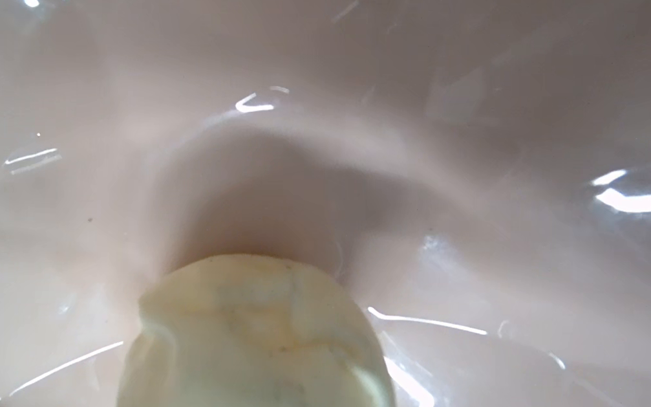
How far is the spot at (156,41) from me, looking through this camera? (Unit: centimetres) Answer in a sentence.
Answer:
It's about 7.2 centimeters away.
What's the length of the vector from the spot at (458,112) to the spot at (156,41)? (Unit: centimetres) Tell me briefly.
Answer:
About 6.0 centimeters apart.
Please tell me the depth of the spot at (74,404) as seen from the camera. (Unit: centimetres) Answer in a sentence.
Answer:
I'd estimate 11.5 centimeters.
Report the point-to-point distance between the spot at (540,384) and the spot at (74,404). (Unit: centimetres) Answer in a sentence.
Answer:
My estimate is 13.5 centimeters.
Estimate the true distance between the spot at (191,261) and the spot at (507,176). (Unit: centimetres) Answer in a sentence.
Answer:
I'd say 7.5 centimeters.
